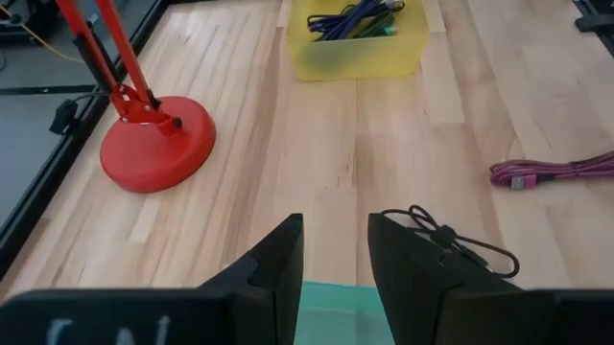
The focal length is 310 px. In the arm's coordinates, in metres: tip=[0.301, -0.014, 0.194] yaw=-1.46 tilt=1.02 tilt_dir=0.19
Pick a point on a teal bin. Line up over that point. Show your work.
Teal bin: pixel (342, 316)
Spot straight below the gripper: (350, 341)
Error right in the image ≈ -0.006 m
Error up in the image ≈ 0.020 m
Image right, in the arm's axes = (cos(yaw), sin(yaw)) = (cos(-1.46), sin(-1.46)) = (0.111, -0.994)
Image up, in the arm's axes = (-sin(yaw), cos(yaw)) = (0.994, 0.111)
Move = error right × image right + error up × image up = -0.006 × (0.111, -0.994) + 0.020 × (0.994, 0.111) = (0.019, 0.008) m
Goal = tip + move = (0.301, -0.014) + (0.019, 0.008) = (0.320, -0.006) m
Distance to move = √(0.019² + 0.008²) = 0.021 m
Lined up before the move (within 0.02 m)? 0.021 ≥ 0.02, so no
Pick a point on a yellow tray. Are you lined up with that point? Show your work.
Yellow tray: pixel (378, 57)
Spot straight below the gripper: (350, 341)
Error right in the image ≈ 0.063 m
Error up in the image ≈ 0.325 m
Image right, in the arm's axes = (cos(yaw), sin(yaw)) = (cos(-1.46), sin(-1.46)) = (0.111, -0.994)
Image up, in the arm's axes = (-sin(yaw), cos(yaw)) = (0.994, 0.111)
Move = error right × image right + error up × image up = 0.063 × (0.111, -0.994) + 0.325 × (0.994, 0.111) = (0.330, -0.027) m
Goal = tip + move = (0.301, -0.014) + (0.330, -0.027) = (0.631, -0.041) m
Distance to move = √(0.330² + (-0.027)²) = 0.331 m
Lined up (within 0.02 m)? 0.331 ≥ 0.02, so no
